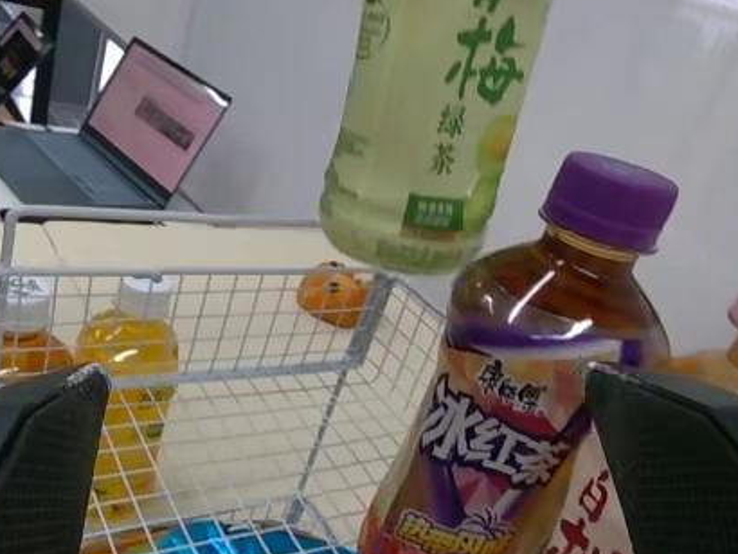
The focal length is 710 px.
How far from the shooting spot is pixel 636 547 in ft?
0.314

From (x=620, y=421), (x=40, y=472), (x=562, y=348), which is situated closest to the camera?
(x=40, y=472)

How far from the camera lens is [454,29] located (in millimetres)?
209

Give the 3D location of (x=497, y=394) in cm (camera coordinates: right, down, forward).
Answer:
(3.7, 3.5, 20.9)

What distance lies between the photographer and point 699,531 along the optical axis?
8.0 centimetres

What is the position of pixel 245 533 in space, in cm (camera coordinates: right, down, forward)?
(-5.3, 11.1, 29.6)

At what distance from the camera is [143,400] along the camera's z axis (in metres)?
0.372

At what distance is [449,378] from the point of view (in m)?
0.222

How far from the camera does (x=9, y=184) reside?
100.1 cm

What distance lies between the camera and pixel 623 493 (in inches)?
3.91

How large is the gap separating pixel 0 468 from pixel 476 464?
173mm

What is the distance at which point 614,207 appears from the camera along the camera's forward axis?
0.201 metres

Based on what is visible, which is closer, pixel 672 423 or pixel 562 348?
pixel 672 423

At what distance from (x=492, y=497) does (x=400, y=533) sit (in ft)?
0.141

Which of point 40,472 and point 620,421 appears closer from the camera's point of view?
point 40,472

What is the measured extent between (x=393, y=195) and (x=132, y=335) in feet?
0.642

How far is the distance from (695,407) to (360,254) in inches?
6.34

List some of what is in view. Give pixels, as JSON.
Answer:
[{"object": "laptop", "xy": [139, 112]}]
